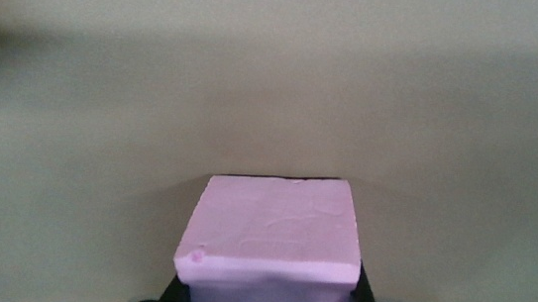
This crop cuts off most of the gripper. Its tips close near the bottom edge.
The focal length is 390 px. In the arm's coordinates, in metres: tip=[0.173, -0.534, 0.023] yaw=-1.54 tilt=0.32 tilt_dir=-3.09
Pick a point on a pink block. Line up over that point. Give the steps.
Pink block: pixel (268, 257)
Spot straight below the gripper: (274, 287)
Gap right in the picture ≈ 0.000 m
Gap up in the picture ≈ 0.040 m
Picture right, in the arm's axes = (cos(yaw), sin(yaw)) = (cos(-1.54), sin(-1.54)) = (0.031, -1.000)
Picture up, in the arm's axes = (-sin(yaw), cos(yaw)) = (1.000, 0.031)
Move = gap right × picture right + gap up × picture up = 0.000 × (0.031, -1.000) + 0.040 × (1.000, 0.031) = (0.040, 0.001) m
New position = tip + move = (0.173, -0.534) + (0.040, 0.001) = (0.213, -0.533) m
Length of the move = √(0.040² + 0.001²) = 0.040 m
Lined up before the move (within 0.02 m)? 0.040 ≥ 0.02, so no
